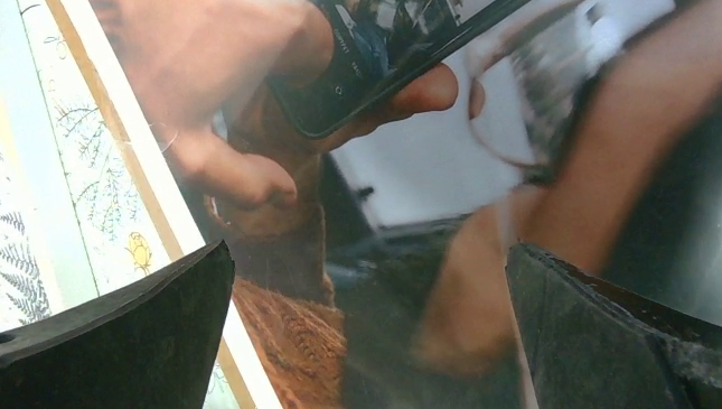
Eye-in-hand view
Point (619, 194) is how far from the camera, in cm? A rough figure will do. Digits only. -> 13
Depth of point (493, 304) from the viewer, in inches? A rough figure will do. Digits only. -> 6
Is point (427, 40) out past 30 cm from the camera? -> No.
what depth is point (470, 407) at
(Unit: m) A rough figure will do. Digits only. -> 0.18
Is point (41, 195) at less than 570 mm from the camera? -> Yes.
